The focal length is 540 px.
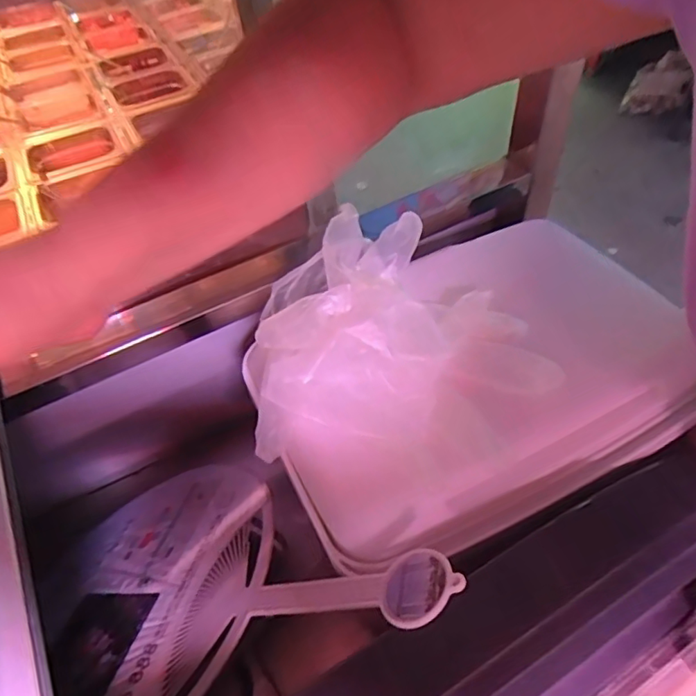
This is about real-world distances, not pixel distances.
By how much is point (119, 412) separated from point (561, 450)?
38.8 centimetres

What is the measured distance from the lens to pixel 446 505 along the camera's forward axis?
320 millimetres

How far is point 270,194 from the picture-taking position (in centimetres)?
29.5

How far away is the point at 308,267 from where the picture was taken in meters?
0.399

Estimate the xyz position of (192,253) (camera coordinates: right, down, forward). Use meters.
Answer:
(-0.083, -0.050, 0.288)

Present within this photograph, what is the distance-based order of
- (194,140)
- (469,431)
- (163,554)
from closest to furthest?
1. (194,140)
2. (469,431)
3. (163,554)

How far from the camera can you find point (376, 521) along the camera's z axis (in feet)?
1.027

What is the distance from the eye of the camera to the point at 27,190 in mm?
843

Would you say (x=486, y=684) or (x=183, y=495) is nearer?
(x=486, y=684)

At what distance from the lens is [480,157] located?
25.04 inches

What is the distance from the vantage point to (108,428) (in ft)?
1.691

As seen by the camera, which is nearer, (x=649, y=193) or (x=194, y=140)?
(x=194, y=140)

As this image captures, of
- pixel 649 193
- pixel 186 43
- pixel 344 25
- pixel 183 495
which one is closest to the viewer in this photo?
pixel 344 25

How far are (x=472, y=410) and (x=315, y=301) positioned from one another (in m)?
0.120

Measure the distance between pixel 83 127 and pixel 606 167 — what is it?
2204 millimetres

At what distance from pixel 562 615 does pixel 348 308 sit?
0.677 feet

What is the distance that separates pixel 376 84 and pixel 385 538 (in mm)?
256

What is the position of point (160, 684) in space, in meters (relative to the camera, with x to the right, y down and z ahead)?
(-0.116, 0.207, 0.333)

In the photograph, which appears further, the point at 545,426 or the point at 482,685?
the point at 545,426

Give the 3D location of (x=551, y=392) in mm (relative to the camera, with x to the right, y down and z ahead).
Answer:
(127, 28, 338)

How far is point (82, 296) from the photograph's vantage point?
0.819 ft

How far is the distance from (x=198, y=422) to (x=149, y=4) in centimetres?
119.9

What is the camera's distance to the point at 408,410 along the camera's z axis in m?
0.328
